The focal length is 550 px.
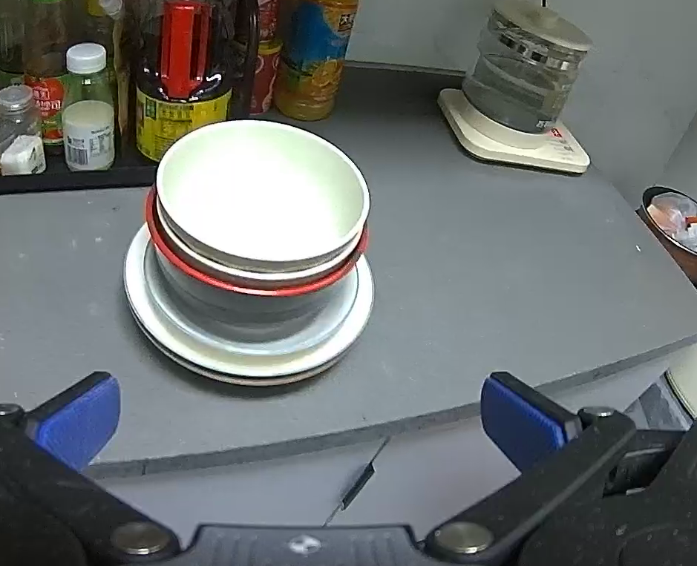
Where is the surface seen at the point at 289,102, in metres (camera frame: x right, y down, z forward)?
(-0.073, -0.229, 0.677)

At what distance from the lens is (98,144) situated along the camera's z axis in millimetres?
499

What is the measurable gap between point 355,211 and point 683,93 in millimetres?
1080

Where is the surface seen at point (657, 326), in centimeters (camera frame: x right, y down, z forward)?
(37.4, 5.7, 59.6)

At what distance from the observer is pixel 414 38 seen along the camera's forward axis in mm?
753

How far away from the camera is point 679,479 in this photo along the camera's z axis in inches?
2.86

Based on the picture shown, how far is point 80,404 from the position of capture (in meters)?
0.110

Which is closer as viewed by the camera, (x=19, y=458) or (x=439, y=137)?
(x=19, y=458)

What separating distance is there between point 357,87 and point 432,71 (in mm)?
128

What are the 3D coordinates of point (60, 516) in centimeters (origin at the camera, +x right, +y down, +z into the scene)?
(-3.8, 3.2, 6.2)

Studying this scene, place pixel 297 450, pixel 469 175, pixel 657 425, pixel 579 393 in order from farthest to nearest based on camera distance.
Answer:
pixel 657 425 > pixel 469 175 > pixel 579 393 > pixel 297 450

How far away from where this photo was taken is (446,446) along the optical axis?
1.811ft

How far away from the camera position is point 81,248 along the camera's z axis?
1.532ft

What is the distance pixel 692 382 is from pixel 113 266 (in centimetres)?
91.7

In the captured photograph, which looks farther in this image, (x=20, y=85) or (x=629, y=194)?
(x=629, y=194)

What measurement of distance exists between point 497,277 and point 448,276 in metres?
0.060

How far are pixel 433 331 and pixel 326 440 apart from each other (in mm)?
149

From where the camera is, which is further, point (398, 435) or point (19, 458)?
point (398, 435)

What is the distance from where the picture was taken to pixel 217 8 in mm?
452

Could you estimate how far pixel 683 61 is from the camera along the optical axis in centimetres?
97.4

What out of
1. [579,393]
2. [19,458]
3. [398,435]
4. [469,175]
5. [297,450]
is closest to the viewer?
[19,458]

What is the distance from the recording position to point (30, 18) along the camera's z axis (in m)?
0.418

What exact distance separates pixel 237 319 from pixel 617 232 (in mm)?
572
